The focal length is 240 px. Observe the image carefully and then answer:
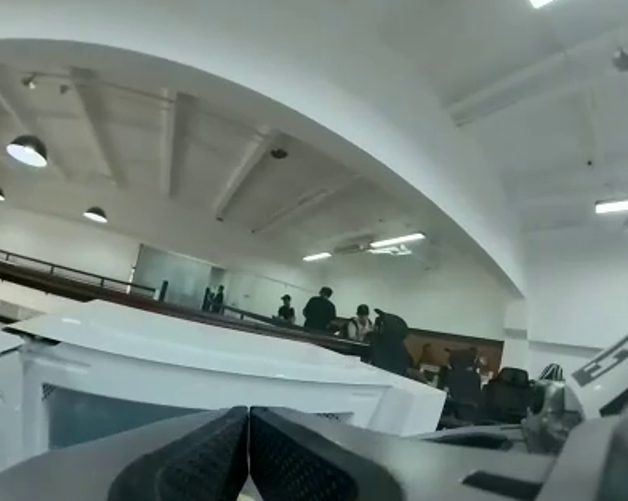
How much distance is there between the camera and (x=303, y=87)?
1.394 m

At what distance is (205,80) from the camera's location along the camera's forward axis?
1.097 m

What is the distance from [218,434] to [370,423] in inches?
9.10

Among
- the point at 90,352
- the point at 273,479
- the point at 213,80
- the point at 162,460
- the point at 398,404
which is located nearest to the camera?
the point at 162,460

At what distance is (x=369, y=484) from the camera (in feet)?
0.155

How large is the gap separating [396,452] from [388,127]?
209.3cm

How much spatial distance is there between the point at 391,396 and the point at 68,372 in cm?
30.0

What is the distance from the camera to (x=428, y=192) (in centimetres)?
202.6

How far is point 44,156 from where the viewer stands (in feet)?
5.249

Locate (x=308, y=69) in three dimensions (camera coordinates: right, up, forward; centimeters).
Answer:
(2.3, 118.0, 145.0)

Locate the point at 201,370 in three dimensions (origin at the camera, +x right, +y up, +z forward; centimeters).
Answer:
(-7.5, -8.3, 13.9)

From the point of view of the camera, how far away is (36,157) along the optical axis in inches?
59.99

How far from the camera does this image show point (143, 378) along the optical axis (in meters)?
0.115

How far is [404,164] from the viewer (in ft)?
6.179

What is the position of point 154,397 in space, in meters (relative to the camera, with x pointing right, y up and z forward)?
(-0.102, -0.098, 0.118)

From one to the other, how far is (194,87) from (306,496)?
62.70 inches

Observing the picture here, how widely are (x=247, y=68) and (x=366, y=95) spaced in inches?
35.61

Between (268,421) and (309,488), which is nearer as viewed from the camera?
(309,488)

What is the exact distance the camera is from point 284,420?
7.9 cm

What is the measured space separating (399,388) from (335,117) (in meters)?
1.594

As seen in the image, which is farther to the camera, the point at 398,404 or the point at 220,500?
the point at 398,404

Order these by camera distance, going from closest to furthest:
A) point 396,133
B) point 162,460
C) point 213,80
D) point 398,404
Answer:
point 162,460 < point 398,404 < point 213,80 < point 396,133
